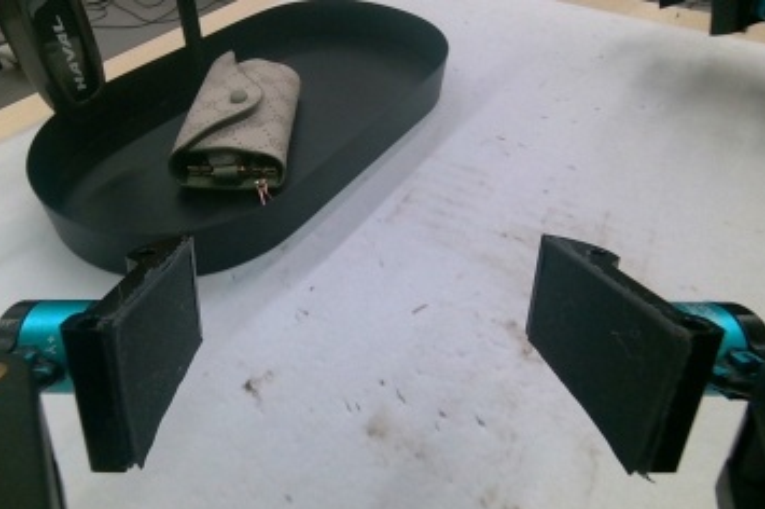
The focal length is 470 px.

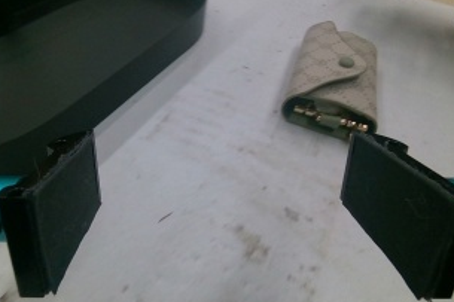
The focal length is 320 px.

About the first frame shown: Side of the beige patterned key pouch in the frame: left.
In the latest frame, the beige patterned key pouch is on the right.
